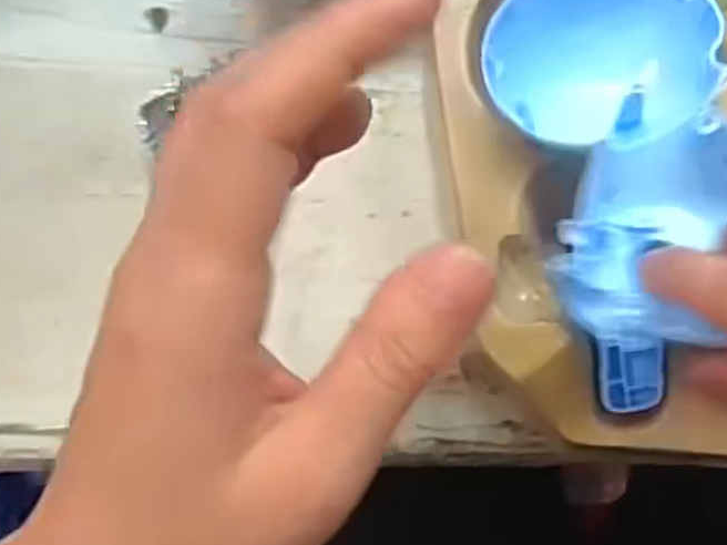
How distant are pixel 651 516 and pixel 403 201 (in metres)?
0.270

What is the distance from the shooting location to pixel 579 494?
19.64 inches

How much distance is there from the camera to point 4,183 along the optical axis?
35.3 cm

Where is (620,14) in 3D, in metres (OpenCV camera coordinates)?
(0.084, -0.084, 0.277)

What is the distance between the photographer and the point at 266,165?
0.175 metres

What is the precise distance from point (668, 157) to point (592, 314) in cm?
5.8

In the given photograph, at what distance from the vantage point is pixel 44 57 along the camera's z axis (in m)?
0.352

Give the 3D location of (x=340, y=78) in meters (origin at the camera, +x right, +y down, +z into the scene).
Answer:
(-0.002, -0.037, 0.174)

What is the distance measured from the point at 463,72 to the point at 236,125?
0.415 ft

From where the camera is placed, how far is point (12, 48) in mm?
353

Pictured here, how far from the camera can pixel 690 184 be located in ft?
0.859

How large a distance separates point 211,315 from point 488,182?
12.3 centimetres

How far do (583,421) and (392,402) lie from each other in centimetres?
11.5

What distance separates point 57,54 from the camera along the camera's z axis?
0.352 meters

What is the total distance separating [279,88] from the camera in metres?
0.171

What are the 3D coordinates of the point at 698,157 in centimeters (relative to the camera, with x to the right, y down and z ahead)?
(10.5, -3.6, 26.0)

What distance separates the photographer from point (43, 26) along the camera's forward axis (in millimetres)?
352

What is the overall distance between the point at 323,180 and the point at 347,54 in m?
0.161
